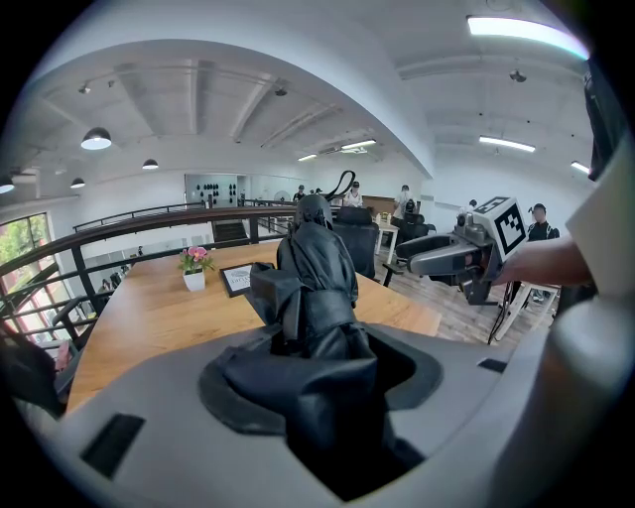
Which is closest to the camera between the spot at x=207, y=152 and the spot at x=381, y=255? Answer in JSON. -> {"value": "spot at x=381, y=255"}
I need to know: is the spot at x=387, y=190 nearer the camera than the spot at x=326, y=297 is? Answer in JSON. -> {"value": false}
Tell me if the spot at x=201, y=204 is farther away than the spot at x=198, y=169. Answer in JSON. -> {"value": true}
